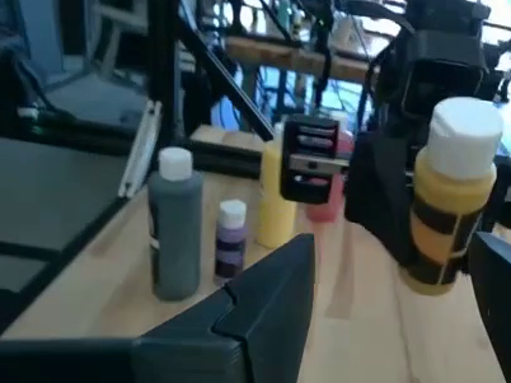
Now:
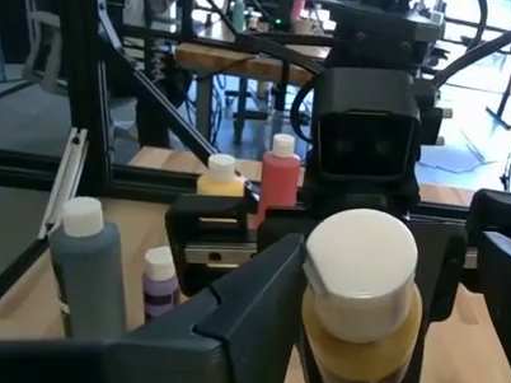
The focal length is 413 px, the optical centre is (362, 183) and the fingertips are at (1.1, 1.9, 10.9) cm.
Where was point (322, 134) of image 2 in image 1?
[412, 77]
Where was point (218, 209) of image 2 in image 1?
[321, 124]
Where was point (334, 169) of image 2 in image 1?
[414, 109]
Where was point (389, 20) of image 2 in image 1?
[452, 0]
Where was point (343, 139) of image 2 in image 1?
[426, 84]
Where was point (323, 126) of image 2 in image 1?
[414, 70]
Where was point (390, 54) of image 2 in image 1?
[452, 27]
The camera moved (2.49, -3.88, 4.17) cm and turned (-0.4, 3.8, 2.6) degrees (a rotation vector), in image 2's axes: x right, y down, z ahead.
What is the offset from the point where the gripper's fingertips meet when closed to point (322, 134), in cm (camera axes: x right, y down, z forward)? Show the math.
Same point in image 1: (412, 77)
Lens distortion: small
Without the rotation = (412, 77) rotated by (0.4, -3.8, -2.6) degrees = (380, 73)
Shift in y = 73 − 134 = -61 px
Pixels from centre = 73 − 183 = -110 px
Depth = (focal length × move down − pixels from centre × move ahead) / shift = (413 × (-3.88) − (-110) × 4.17) / (-61) = (-1602.44 − (-458.7)) / (-61) = -1143.74 / (-61) = 18.7 cm
Right of the camera = (x − centre x) × depth / focal length = (322 − 362) × 18.7 / 413 = -1.8 cm
Down from the camera = (y − centre y) × depth / focal length = (134 − 183) × 18.7 / 413 = -2.2 cm
Offset = (right, down, depth) − fingertips = (-1.8, -2.2, 18.7) − (1.1, 1.9, 10.9) = (-2.9, -4.1, 7.8) cm
If I closed now, would that point be between the fingertips? no
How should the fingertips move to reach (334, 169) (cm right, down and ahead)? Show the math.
Same point in image 1: (414, 109)
Lens distortion: small
Without the rotation = (414, 109) rotated by (0.4, -3.8, -2.6) degrees = (383, 105)
Shift in y = 105 − 169 = -64 px
Pixels from centre = 105 − 183 = -78 px
Depth = (focal length × move down − pixels from centre × move ahead) / shift = (413 × (-3.88) − (-78) × 4.17) / (-64) = (-1602.44 − (-325.26)) / (-64) = -1277.18 / (-64) = 20.0 cm
Right of the camera = (x − centre x) × depth / focal length = (334 − 362) × 20.0 / 413 = -1.4 cm
Down from the camera = (y − centre y) × depth / focal length = (169 − 183) × 20.0 / 413 = -0.7 cm
Offset = (right, down, depth) − fingertips = (-1.4, -0.7, 20.0) − (1.1, 1.9, 10.9) = (-2.5, -2.6, 9.1) cm
If I closed now, would that point be between the fingertips? no
